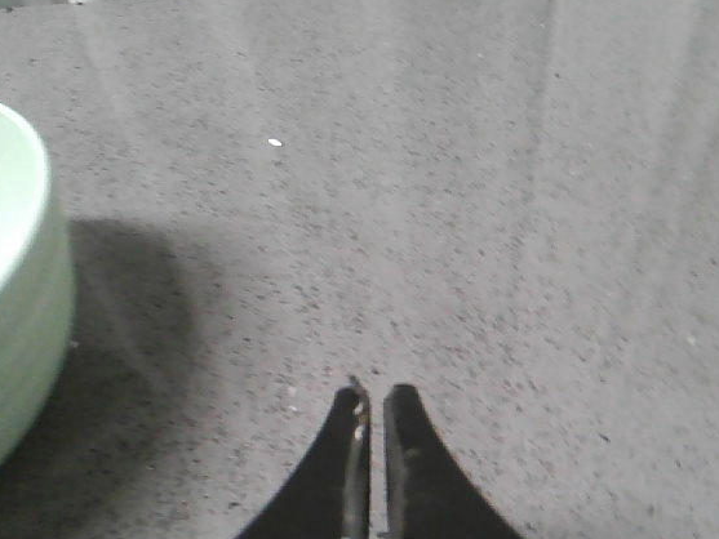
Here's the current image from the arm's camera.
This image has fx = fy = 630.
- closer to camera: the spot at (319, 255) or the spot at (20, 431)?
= spot at (20, 431)
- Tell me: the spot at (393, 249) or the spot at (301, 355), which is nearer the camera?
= spot at (301, 355)
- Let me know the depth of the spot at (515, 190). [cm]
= 34.2
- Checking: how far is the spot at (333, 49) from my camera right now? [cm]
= 47.6
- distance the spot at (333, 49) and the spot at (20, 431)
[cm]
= 35.6
